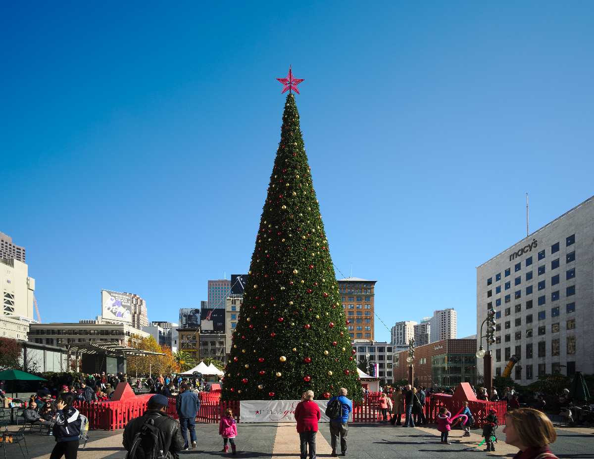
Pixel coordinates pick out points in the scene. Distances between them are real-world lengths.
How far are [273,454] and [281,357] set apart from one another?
7.60m

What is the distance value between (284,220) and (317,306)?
413cm

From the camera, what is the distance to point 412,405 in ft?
74.1

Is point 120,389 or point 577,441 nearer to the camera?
point 577,441

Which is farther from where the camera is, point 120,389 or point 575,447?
point 120,389

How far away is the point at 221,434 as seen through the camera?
1512 cm

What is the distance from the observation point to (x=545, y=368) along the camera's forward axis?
7681cm

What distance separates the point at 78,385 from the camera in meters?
27.6

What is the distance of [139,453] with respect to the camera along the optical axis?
6.87m

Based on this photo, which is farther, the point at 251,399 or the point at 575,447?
the point at 251,399

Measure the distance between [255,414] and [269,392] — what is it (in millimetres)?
1119

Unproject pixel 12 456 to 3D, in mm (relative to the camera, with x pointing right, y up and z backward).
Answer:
(-7859, -6286, -14883)

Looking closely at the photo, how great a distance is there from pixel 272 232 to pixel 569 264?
61.6 m

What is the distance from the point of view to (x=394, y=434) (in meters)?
19.7

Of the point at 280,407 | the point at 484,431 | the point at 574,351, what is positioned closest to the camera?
the point at 484,431

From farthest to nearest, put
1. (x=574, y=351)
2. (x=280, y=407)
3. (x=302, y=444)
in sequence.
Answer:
(x=574, y=351)
(x=280, y=407)
(x=302, y=444)

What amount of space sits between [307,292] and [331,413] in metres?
9.52

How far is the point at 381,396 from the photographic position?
24.0 m

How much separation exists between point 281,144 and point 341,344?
979cm

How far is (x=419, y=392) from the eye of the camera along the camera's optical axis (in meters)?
24.1

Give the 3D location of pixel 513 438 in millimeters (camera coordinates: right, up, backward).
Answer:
(1763, -1707, -4395)

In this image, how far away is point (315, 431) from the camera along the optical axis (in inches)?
507

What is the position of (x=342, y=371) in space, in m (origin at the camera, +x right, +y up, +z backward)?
(1.99, -6.15, -23.36)
